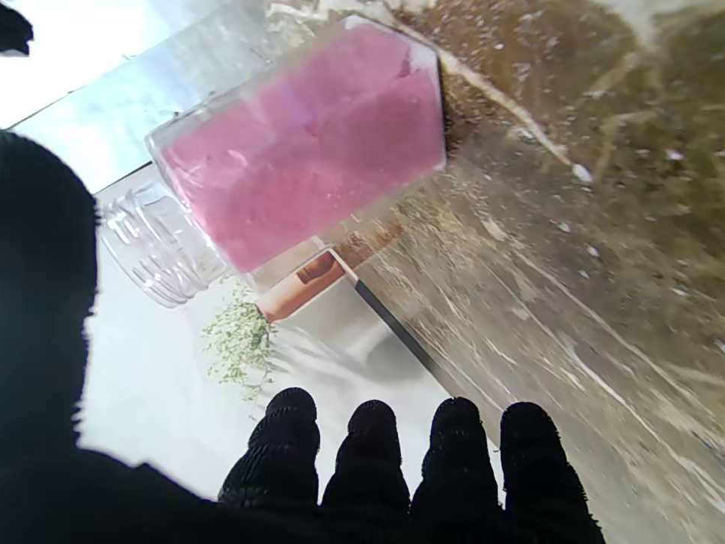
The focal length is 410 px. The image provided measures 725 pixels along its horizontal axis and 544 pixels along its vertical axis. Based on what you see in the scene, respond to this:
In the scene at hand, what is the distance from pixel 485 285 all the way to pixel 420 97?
0.119 metres

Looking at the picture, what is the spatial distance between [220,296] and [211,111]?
0.663 metres

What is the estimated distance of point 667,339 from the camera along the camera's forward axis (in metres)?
0.144

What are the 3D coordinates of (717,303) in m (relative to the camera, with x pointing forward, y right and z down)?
(0.118, 0.098, 0.009)

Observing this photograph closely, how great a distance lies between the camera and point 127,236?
0.483ft

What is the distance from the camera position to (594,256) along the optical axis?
0.483 ft

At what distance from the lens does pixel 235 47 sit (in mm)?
351

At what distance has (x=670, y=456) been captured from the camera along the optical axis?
187mm

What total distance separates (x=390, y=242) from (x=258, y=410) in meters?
0.413

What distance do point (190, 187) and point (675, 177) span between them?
13.7cm

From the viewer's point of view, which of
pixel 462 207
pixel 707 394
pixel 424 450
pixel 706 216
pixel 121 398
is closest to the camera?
pixel 706 216

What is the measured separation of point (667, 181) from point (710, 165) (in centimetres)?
1.1

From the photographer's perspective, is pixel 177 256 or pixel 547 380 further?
pixel 547 380

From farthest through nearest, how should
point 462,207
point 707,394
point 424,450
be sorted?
point 424,450 > point 462,207 > point 707,394

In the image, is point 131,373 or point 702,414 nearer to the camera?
point 702,414

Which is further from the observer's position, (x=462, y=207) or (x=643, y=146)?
(x=462, y=207)

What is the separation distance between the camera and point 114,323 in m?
0.795

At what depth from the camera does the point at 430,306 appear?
1.174 ft

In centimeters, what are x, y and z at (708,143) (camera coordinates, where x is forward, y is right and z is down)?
(9.5, 7.7, -2.8)

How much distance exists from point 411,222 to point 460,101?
123mm

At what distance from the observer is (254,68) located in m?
0.345

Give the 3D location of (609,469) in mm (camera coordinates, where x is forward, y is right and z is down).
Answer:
(254, 149, 120)

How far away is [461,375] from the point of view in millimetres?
425
